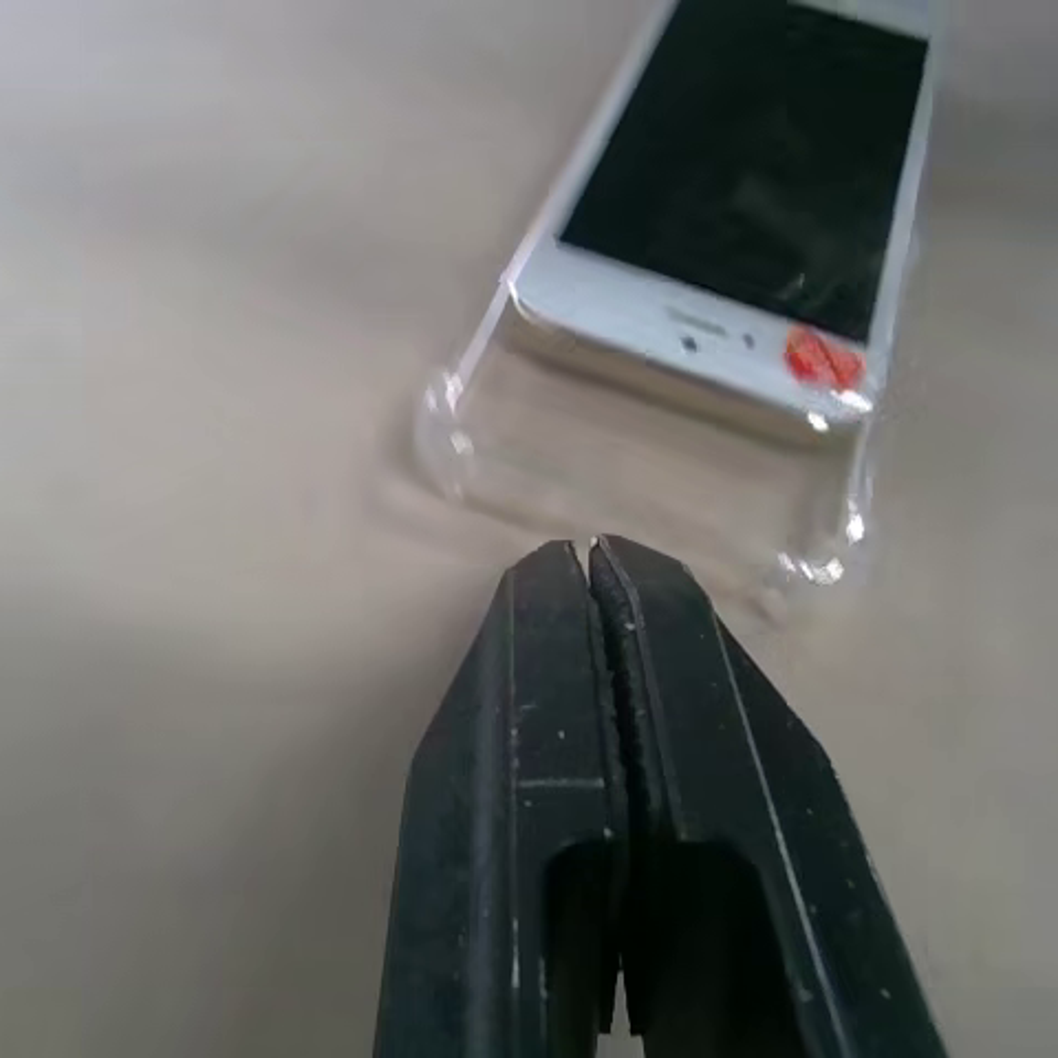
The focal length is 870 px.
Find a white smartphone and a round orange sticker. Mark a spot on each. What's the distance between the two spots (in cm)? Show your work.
White smartphone: pixel (721, 232), depth ≈ 13.9 cm
Round orange sticker: pixel (825, 364), depth ≈ 12.4 cm
Offset in the image plane ≈ 2.7 cm
Depth offset = 13.9 − 12.4 = 1.5 cm
Distance = √(offset in the image plane² + depth offset²) = √(2.7² + 1.5²) = 3.1 cm
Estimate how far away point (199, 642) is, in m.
0.098
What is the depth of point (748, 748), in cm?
6.3
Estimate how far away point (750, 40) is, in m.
0.167
